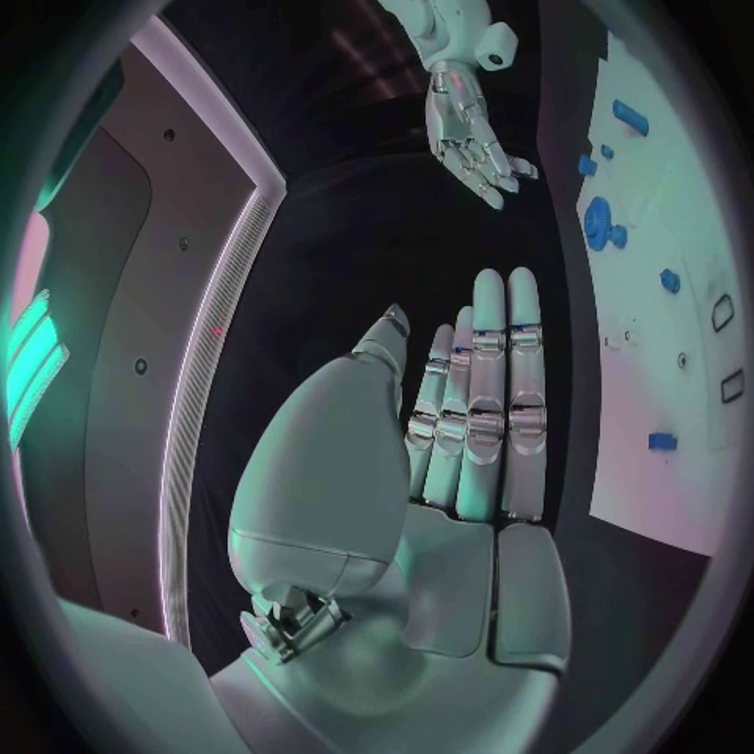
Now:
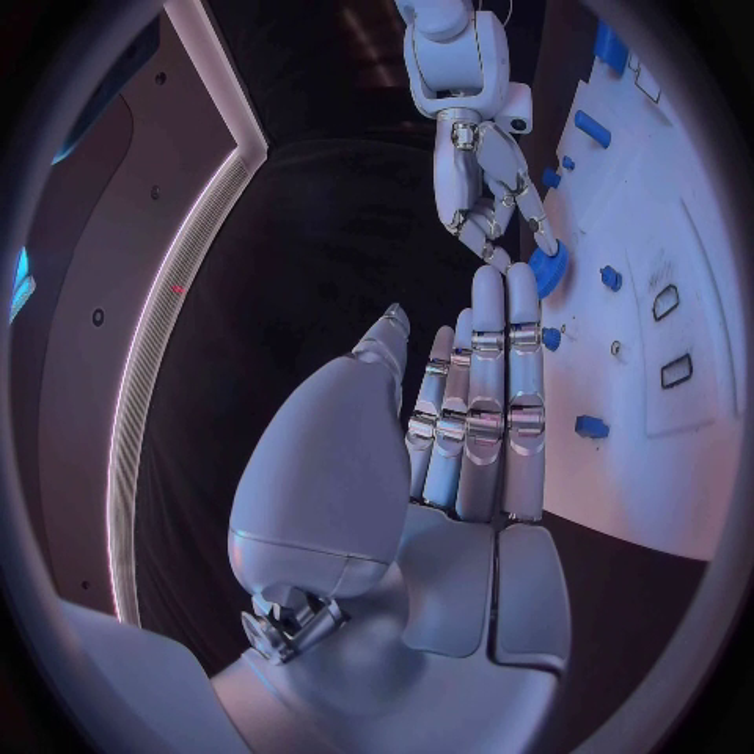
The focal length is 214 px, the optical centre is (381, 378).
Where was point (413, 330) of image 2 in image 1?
hidden
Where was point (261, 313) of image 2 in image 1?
[301, 346]
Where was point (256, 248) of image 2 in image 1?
[289, 282]
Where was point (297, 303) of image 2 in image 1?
[337, 332]
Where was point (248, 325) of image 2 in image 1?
[290, 360]
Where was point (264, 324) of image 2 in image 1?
[306, 356]
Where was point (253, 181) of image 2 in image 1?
[276, 216]
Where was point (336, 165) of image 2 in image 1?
[356, 186]
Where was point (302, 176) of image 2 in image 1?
[324, 203]
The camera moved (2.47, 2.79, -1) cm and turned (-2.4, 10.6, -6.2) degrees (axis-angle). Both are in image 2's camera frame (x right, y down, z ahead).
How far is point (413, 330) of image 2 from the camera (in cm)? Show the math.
Same point in image 1: hidden, so can't triangulate
Depth by eye ≈ 61.8 cm
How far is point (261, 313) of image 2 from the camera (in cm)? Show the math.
Same point in image 1: (301, 346)
Lens distortion: too large to triangulate
Depth by eye ≈ 72.5 cm
